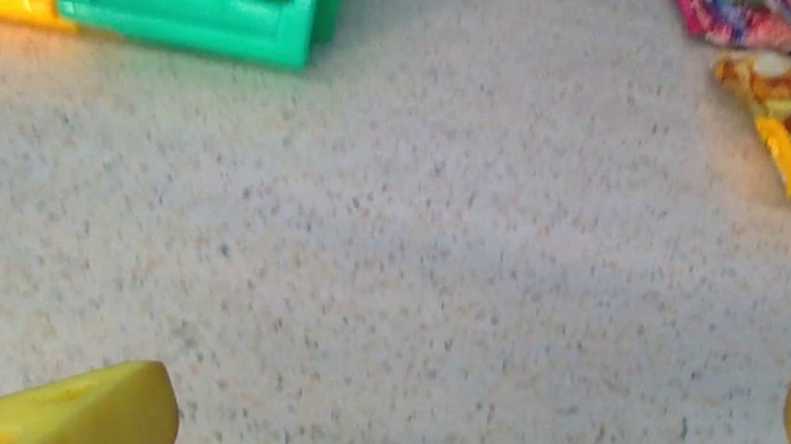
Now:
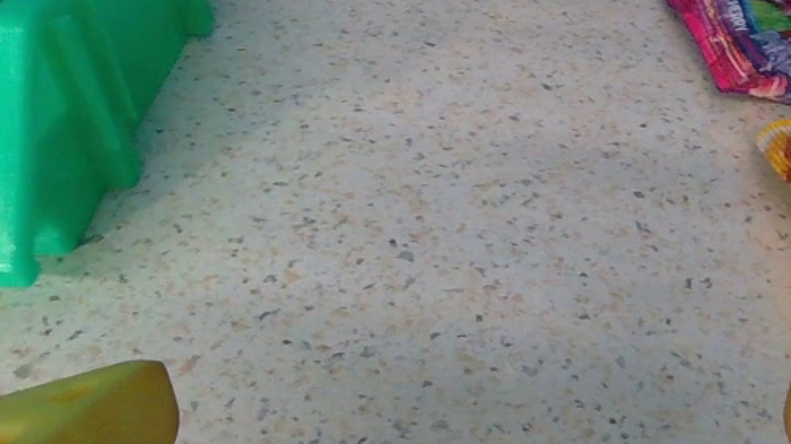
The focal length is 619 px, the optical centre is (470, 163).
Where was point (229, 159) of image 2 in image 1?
[382, 36]
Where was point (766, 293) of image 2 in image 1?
[699, 139]
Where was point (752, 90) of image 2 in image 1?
[709, 33]
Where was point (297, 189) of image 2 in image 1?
[424, 55]
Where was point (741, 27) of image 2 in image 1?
out of view
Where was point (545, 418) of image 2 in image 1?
[565, 172]
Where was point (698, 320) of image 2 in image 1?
[656, 145]
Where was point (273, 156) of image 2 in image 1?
[409, 37]
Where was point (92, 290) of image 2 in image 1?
[315, 87]
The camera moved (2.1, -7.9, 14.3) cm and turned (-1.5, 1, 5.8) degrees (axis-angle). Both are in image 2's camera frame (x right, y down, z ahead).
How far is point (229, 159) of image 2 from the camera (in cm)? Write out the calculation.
In image 1: (382, 36)
Lens distortion: small
Without the rotation = (382, 36) rotated by (1.5, -1, -5.8) degrees = (357, 29)
Shift in y = 29 − 159 = -130 px
Pixels from centre = 29 − 163 = -134 px
Depth = (focal length × move down − pixels from centre × move ahead) / shift = (619 × (-7.9) − (-134) × 14.3) / (-130) = (-4890.1 − (-1916.2)) / (-130) = -2973.9 / (-130) = 22.9 cm
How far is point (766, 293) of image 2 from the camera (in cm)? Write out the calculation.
In image 1: (699, 139)
Lens distortion: small
Without the rotation = (699, 139) rotated by (1.5, -1, -5.8) degrees = (683, 101)
Shift in y = 101 − 293 = -192 px
Pixels from centre = 101 − 163 = -62 px
Depth = (focal length × move down − pixels from centre × move ahead) / shift = (619 × (-7.9) − (-62) × 14.3) / (-192) = (-4890.1 − (-886.6)) / (-192) = -4003.5 / (-192) = 20.9 cm
